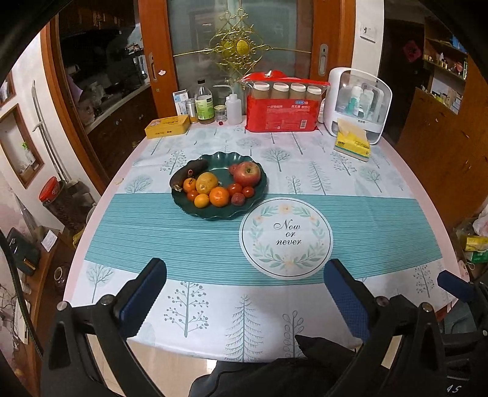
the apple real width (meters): 0.068
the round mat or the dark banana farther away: dark banana
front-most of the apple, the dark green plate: apple
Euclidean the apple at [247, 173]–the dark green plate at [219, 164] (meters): 0.134
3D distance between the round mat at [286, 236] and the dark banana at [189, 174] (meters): 0.289
